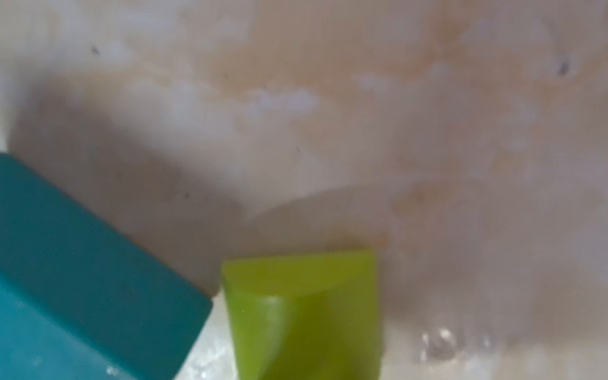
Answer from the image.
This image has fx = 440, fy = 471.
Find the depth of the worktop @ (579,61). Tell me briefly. Roughly 9.2 centimeters from the viewpoint.
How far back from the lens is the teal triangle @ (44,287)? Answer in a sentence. It's roughly 8.6 centimeters from the lens.
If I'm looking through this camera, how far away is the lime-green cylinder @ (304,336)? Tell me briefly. Roughly 9.0 centimeters.
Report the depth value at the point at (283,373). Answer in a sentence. The depth is 9.2 centimeters.
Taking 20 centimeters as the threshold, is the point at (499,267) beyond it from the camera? nope
